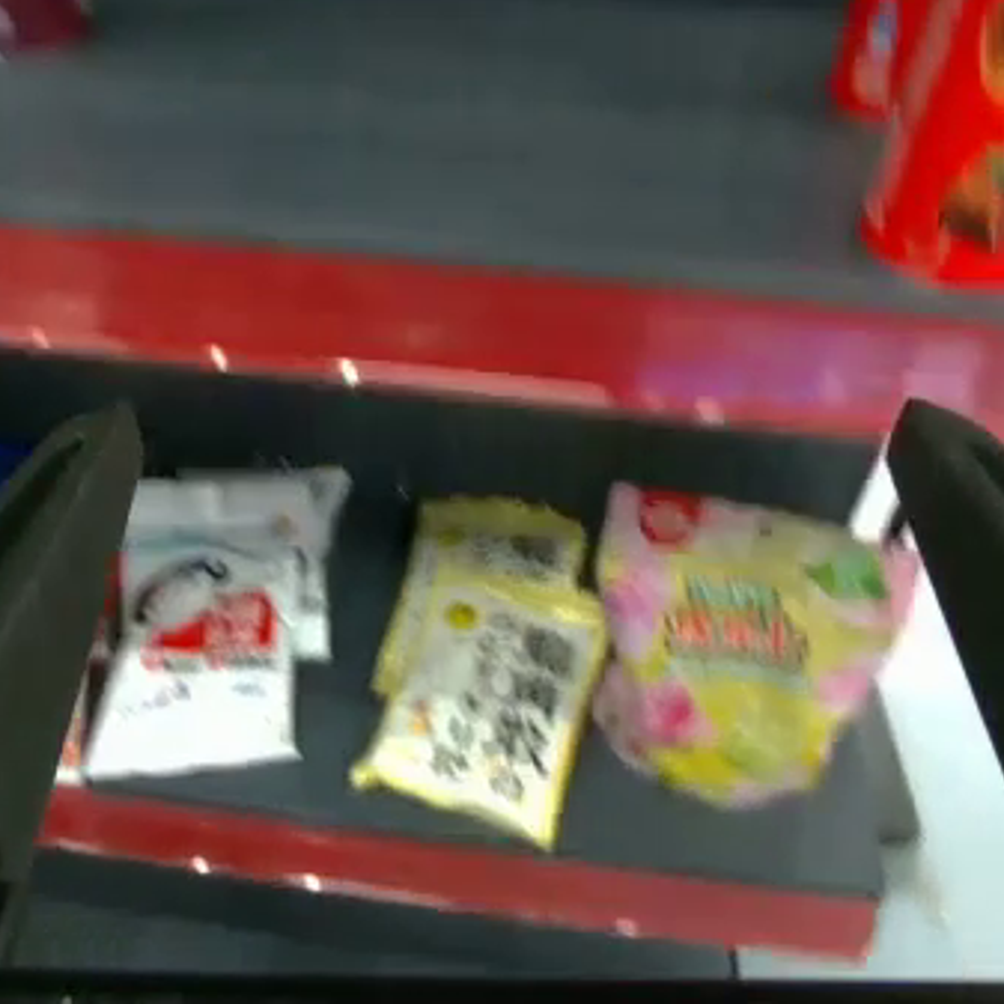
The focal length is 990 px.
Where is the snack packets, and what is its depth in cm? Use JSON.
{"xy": [499, 662], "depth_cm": 68.7}
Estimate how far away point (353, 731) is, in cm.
66.7
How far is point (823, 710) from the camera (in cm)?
59.3
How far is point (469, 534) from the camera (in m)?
0.777
